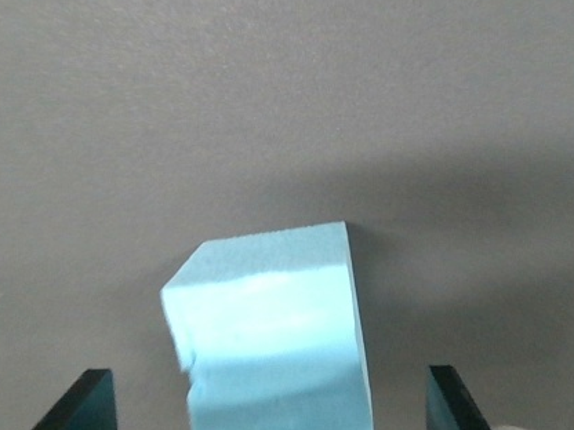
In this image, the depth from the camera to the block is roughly sixteen centimetres.
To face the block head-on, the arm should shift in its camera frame up.
